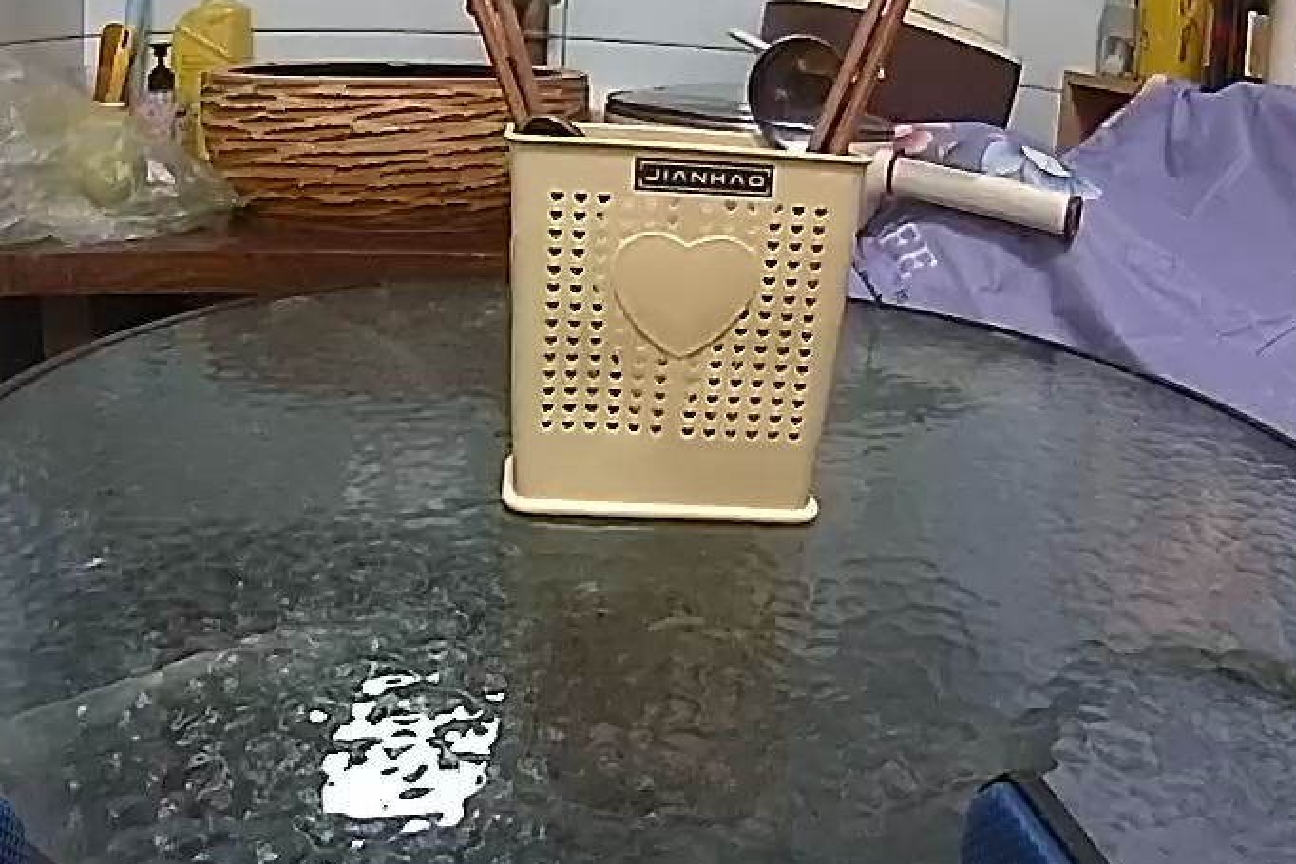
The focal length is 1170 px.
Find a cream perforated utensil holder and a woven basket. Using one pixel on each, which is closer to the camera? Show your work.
Cream perforated utensil holder: pixel (675, 266), depth: about 44.4 cm
Woven basket: pixel (306, 137), depth: about 98.6 cm
Compare the depths: 44.4 < 98.6
Answer: cream perforated utensil holder
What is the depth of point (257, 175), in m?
1.03
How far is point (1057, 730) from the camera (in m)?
0.34
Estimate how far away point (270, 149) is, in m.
1.00
